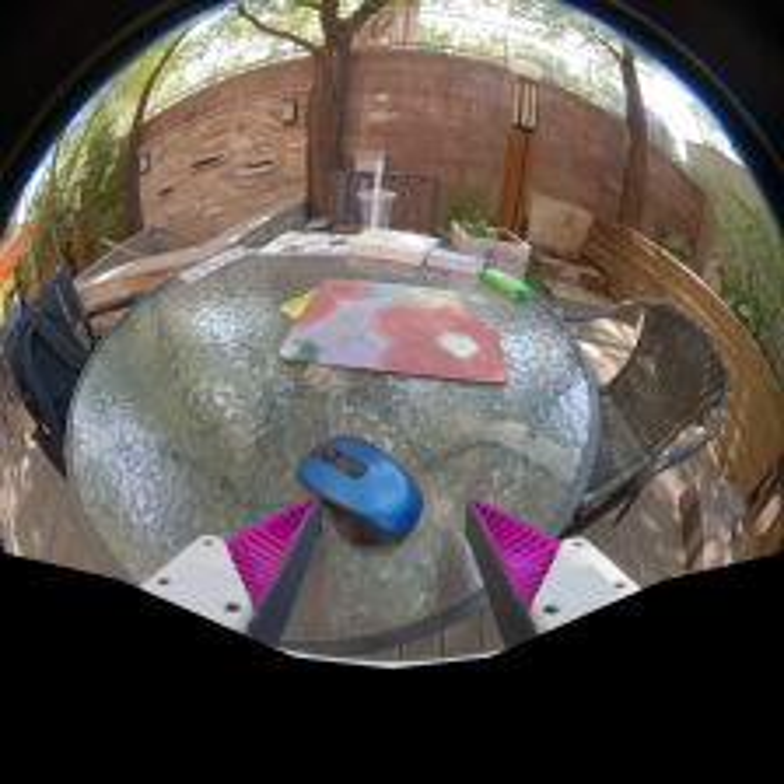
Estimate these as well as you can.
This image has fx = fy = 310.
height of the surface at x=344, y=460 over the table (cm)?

around 2.2 cm

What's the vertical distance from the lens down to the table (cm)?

around 20.7 cm

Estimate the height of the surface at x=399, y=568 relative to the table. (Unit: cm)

around 0.0 cm

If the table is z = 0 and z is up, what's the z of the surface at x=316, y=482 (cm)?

around 1.7 cm

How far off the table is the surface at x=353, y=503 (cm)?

around 2.2 cm

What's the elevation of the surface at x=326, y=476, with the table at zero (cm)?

around 2.0 cm

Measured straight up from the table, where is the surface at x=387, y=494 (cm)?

around 2.4 cm

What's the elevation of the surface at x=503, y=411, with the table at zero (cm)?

around 0.0 cm

